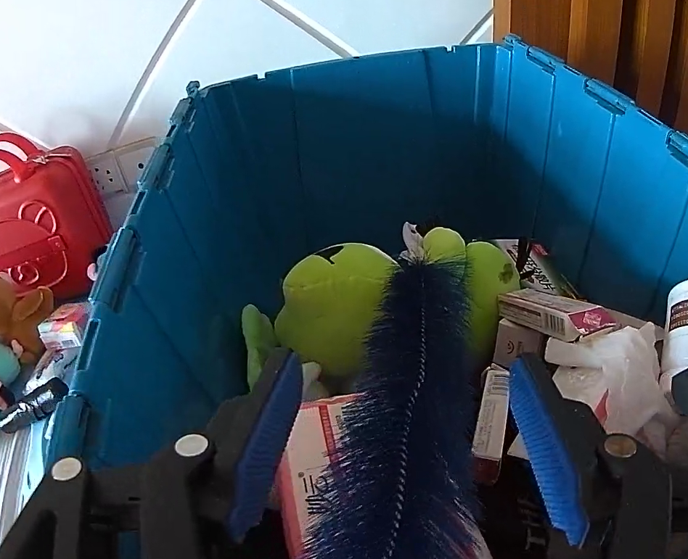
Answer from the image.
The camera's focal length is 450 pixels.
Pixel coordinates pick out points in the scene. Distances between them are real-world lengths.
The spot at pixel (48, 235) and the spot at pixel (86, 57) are 28.8 centimetres apart.
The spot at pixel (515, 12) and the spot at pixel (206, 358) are 62.7 centimetres apart.
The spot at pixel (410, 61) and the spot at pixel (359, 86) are 6.8 centimetres apart.
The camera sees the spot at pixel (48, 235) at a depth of 57.5 centimetres.
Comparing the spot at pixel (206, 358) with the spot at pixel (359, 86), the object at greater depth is the spot at pixel (359, 86).
